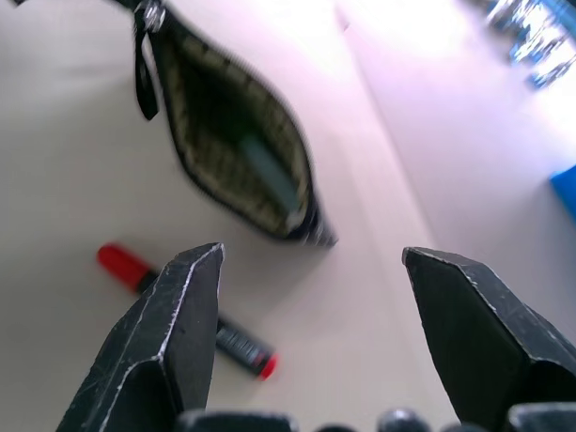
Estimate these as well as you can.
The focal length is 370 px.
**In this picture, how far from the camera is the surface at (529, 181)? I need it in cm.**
35.8

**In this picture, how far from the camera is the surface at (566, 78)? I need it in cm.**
46.6

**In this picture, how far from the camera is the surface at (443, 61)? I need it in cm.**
40.6

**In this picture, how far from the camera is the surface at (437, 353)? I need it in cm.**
8.5

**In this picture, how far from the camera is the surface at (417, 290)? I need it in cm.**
9.8

